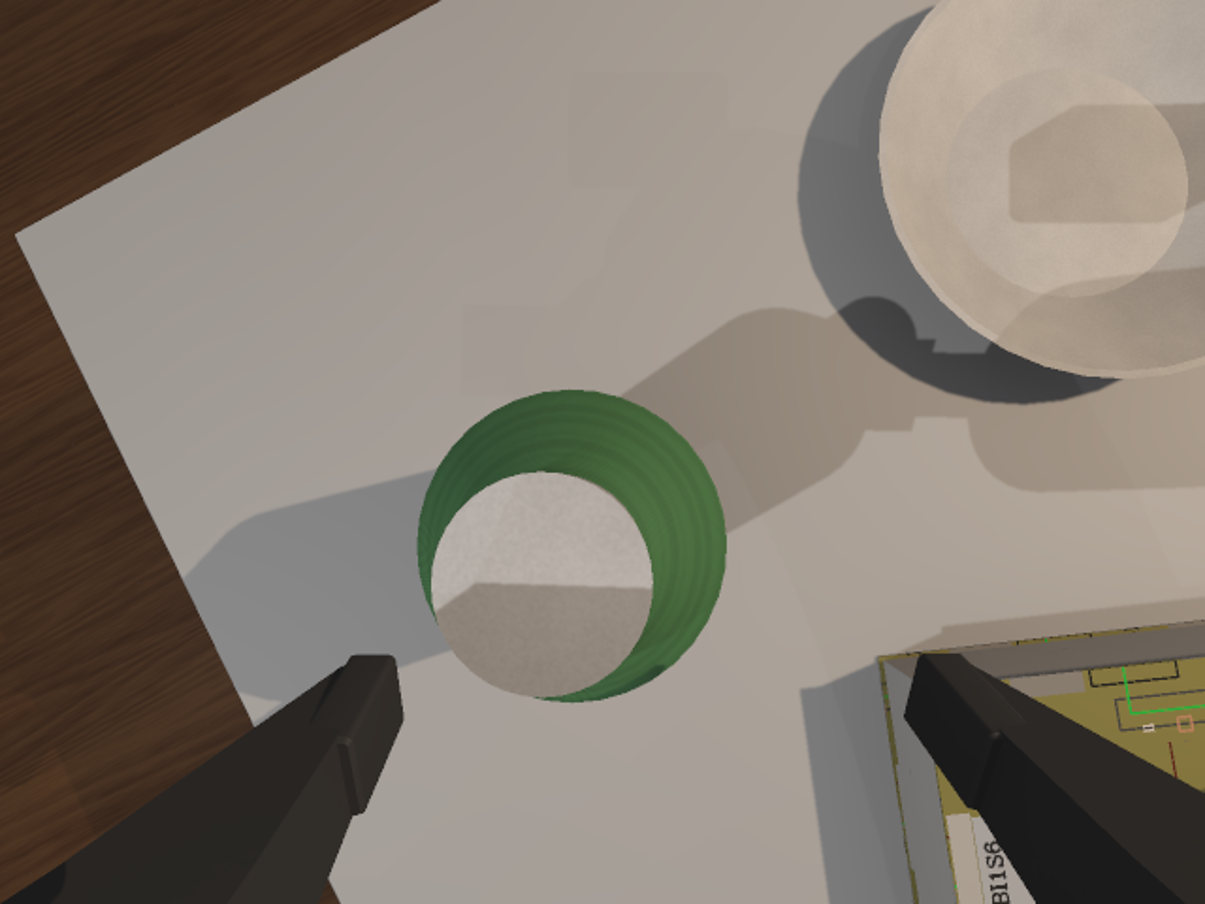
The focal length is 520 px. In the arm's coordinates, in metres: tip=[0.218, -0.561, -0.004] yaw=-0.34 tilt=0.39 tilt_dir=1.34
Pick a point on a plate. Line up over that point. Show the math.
Plate: pixel (1057, 177)
Where the gripper would land: (648, 644)
Offset right in the picture ≈ 0.177 m
Offset up in the picture ≈ 0.159 m
Picture right, in the arm's axes = (cos(yaw), sin(yaw)) = (cos(-0.34), sin(-0.34)) = (0.943, -0.333)
Picture up, in the arm's axes = (-sin(yaw), cos(yaw)) = (0.333, 0.943)
Move = offset right * picture right + offset up * picture up = 0.177 * (0.943, -0.333) + 0.159 * (0.333, 0.943) = (0.220, 0.091) m
Target = tip + move = (0.218, -0.561) + (0.220, 0.091) = (0.438, -0.470) m
Length of the move = sqrt(0.220^2 + 0.091^2) = 0.238 m
Lined up before the move (within 0.02 m)? 0.238 >= 0.02, so no
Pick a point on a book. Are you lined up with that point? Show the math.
Book: pixel (1076, 678)
Where the gripper would land: (648, 644)
Offset right in the picture ≈ 0.151 m
Offset up in the picture ≈ -0.036 m
Picture right, in the arm's axes = (cos(yaw), sin(yaw)) = (cos(-0.34), sin(-0.34)) = (0.943, -0.333)
Picture up, in the arm's axes = (-sin(yaw), cos(yaw)) = (0.333, 0.943)
Move = offset right * picture right + offset up * picture up = 0.151 * (0.943, -0.333) + (-0.036) * (0.333, 0.943) = (0.130, -0.084) m
Target = tip + move = (0.218, -0.561) + (0.130, -0.084) = (0.348, -0.645) m
Length of the move = sqrt(0.130^2 + (-0.084)^2) = 0.155 m
Lined up (within 0.02 m)? 0.155 >= 0.02, so no
